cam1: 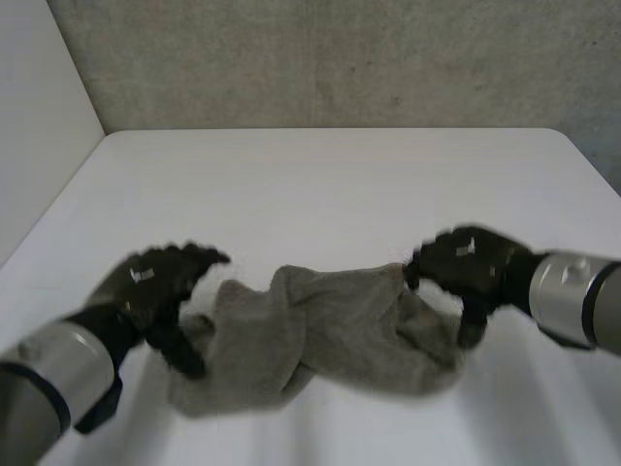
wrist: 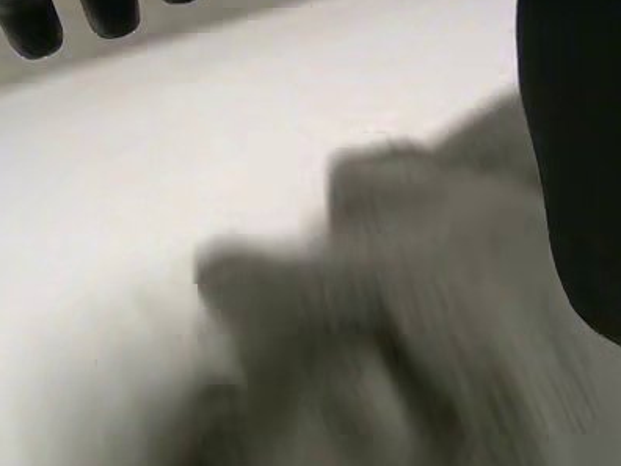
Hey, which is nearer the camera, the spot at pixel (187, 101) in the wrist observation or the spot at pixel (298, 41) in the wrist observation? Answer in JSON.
{"value": "spot at pixel (187, 101) in the wrist observation"}
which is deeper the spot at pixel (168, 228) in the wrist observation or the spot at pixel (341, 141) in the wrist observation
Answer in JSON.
{"value": "spot at pixel (341, 141) in the wrist observation"}
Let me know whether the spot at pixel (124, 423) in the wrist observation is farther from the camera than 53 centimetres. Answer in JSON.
{"value": false}
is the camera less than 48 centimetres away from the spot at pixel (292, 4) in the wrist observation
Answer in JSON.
{"value": false}
